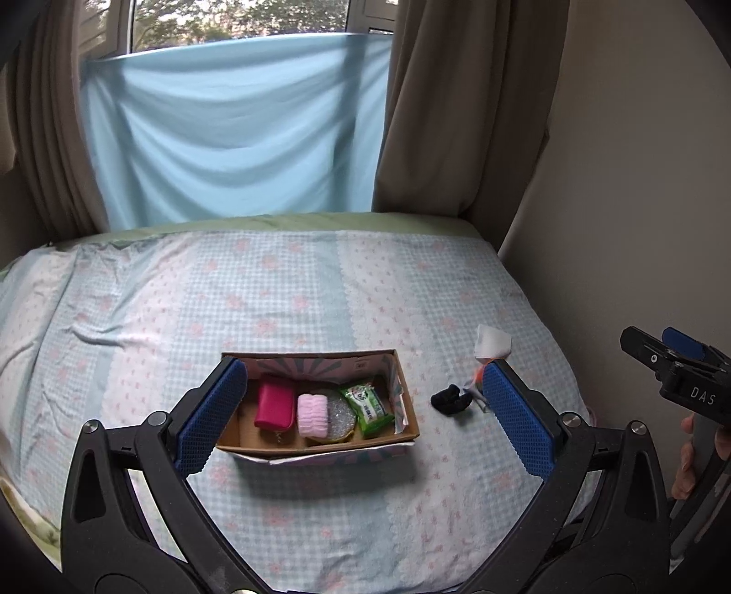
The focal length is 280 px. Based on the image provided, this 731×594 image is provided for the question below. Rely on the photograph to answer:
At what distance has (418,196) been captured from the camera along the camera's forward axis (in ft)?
3.098

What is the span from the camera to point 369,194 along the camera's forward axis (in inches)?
44.23

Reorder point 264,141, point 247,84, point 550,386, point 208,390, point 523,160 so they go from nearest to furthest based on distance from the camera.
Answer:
1. point 208,390
2. point 550,386
3. point 247,84
4. point 523,160
5. point 264,141

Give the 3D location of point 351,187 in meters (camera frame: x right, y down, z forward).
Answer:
(-0.058, -0.380, 1.100)

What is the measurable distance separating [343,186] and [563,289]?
90.6cm

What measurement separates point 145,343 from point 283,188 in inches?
30.41

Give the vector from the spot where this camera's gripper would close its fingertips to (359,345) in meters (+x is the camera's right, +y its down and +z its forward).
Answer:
(-0.013, 0.103, 0.463)

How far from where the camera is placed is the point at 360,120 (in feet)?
3.005

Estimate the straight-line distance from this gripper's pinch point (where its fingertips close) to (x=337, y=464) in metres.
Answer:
0.399

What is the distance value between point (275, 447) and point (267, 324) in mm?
272

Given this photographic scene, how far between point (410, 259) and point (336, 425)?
1.668 ft

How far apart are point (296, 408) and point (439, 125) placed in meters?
0.844

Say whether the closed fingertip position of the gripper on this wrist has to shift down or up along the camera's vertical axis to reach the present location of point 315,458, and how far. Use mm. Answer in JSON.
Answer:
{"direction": "down", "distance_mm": 230}

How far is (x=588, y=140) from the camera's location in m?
0.568

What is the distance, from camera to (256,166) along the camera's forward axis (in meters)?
0.948

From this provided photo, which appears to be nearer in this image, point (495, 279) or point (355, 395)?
point (355, 395)

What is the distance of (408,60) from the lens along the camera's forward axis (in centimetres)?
62.3

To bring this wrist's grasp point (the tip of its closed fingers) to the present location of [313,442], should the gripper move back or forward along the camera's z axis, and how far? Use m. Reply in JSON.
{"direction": "forward", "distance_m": 0.303}

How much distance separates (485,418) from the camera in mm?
492

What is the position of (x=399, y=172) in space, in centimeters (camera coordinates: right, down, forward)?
(11.0, -35.8, 87.4)

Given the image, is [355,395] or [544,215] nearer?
[355,395]

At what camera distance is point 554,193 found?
758mm

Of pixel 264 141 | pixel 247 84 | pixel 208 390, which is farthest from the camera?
pixel 264 141

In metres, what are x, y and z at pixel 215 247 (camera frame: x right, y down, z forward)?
(-0.438, -0.097, 0.733)

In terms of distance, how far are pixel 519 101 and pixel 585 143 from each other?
26.1 centimetres

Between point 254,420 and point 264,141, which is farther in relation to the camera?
point 264,141

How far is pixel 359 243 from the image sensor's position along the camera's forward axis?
2.691 ft
